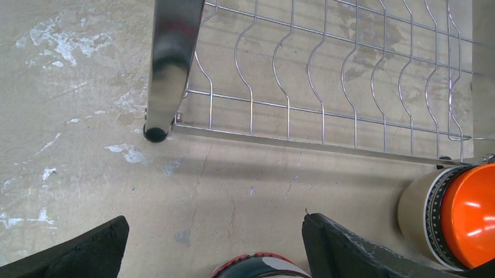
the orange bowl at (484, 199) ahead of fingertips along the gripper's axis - 10.8 centimeters.
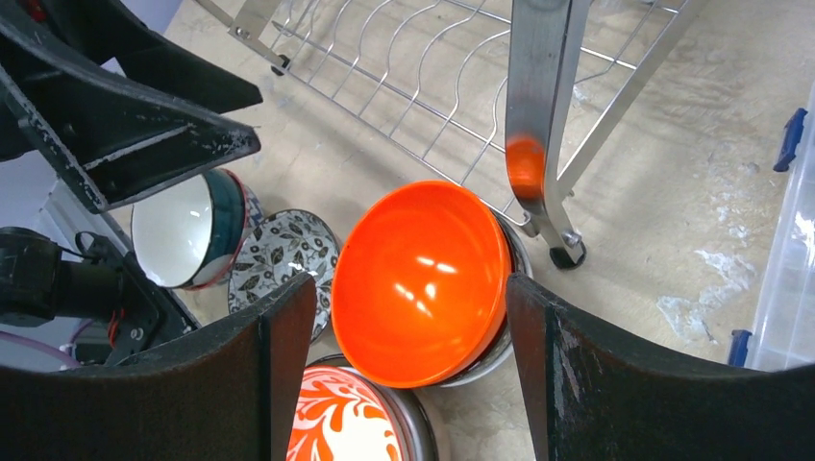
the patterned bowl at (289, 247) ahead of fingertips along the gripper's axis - 12.3 centimeters.
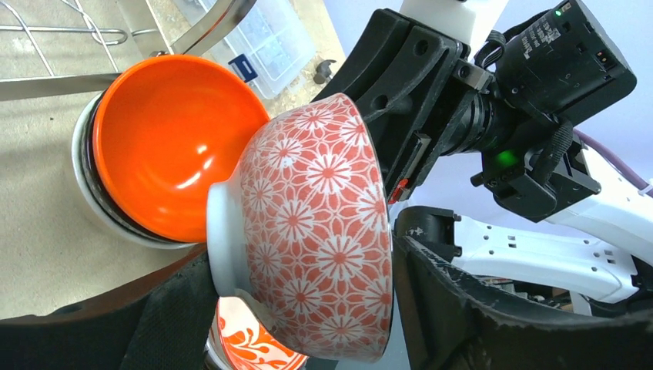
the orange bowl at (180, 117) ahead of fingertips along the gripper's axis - 10.2 centimeters.
